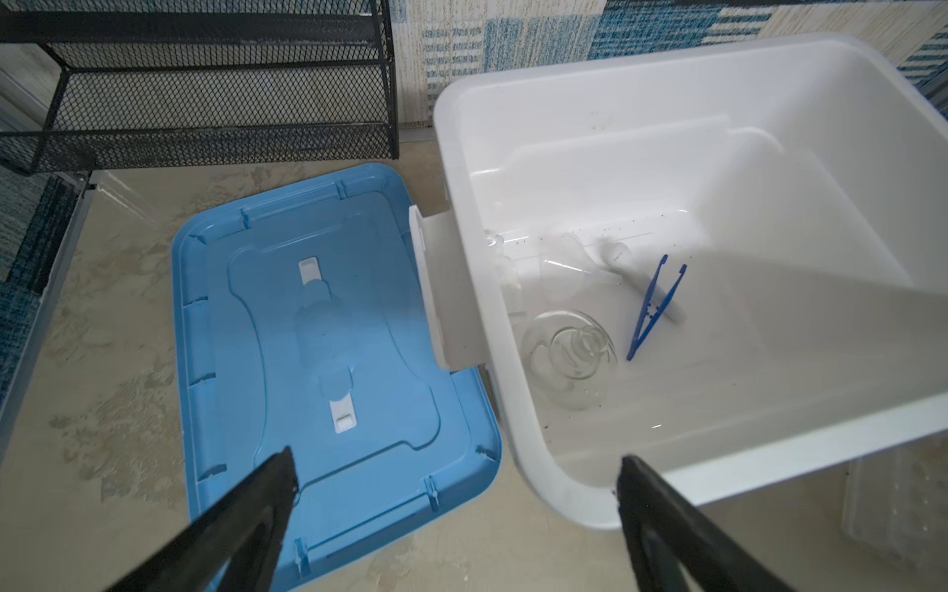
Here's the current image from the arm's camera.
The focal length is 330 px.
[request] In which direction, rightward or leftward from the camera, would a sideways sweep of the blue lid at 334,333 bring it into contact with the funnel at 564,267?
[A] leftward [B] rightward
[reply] B
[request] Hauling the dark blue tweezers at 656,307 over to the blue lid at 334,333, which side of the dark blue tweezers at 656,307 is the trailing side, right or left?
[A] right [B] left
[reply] A
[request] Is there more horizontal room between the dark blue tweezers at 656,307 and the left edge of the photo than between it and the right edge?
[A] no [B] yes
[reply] B
